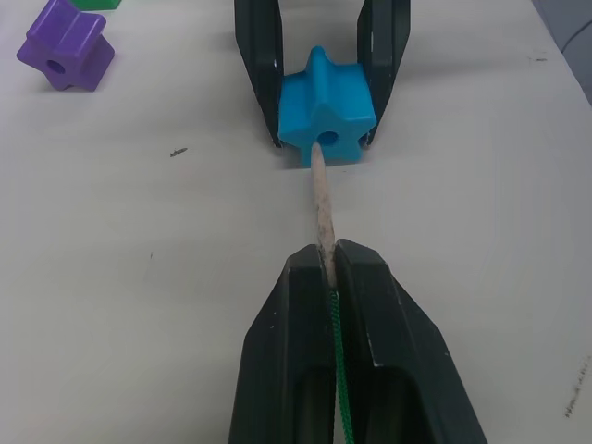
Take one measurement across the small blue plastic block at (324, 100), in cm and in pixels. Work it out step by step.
True size ~ 3.9 cm
Edges: (318, 46), (331, 158)
Apparent size = sqrt((331 - 318)**2 + (158 - 46)**2) = 113 px
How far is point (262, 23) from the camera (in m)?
0.125
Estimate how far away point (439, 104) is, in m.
0.146
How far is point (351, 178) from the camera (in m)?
0.134
